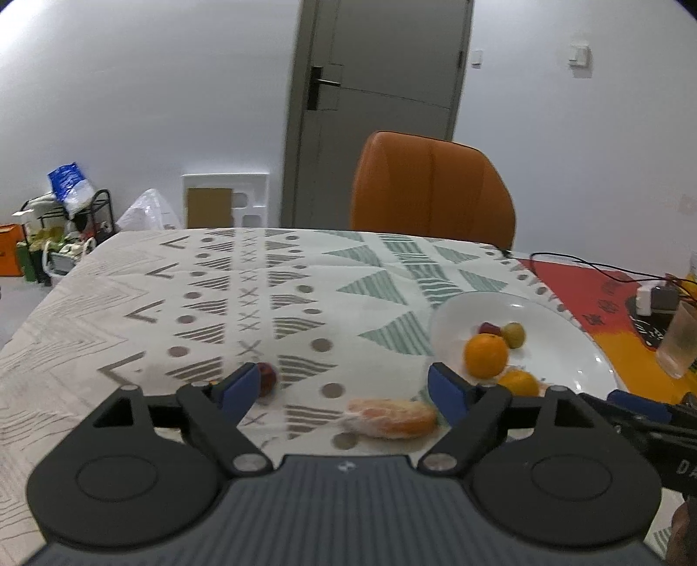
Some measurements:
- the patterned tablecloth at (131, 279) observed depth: 13.4 inches
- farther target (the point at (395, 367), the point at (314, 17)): the point at (314, 17)
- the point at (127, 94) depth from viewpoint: 45.9 inches
